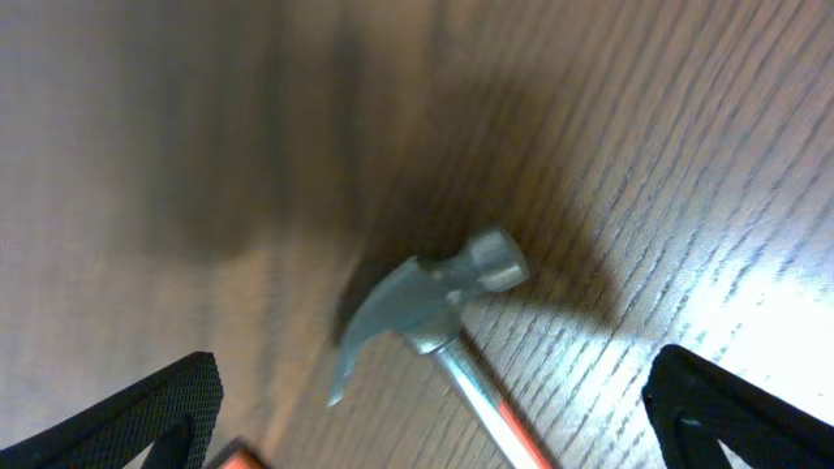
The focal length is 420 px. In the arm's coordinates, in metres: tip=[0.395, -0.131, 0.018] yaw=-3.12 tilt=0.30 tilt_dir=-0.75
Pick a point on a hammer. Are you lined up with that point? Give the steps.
Hammer: at (412, 305)
Where the gripper would land: (429, 345)
Gap right in the picture ~ -0.005 m
Gap up in the picture ~ 0.011 m
Picture right, in the arm's axes = (cos(yaw), sin(yaw)) = (cos(-3.12), sin(-3.12)) = (-1.000, -0.022)
Picture up, in the arm's axes = (-sin(yaw), cos(yaw)) = (0.022, -1.000)
Move = gap right * picture right + gap up * picture up = -0.005 * (-1.000, -0.022) + 0.011 * (0.022, -1.000) = (0.005, -0.011) m
Goal = tip + move = (0.395, -0.131) + (0.005, -0.011) = (0.400, -0.142) m
Length of the move = sqrt(0.005**2 + (-0.011)**2) = 0.012 m
Lined up (within 0.02 m)? 0.012 < 0.02, so yes
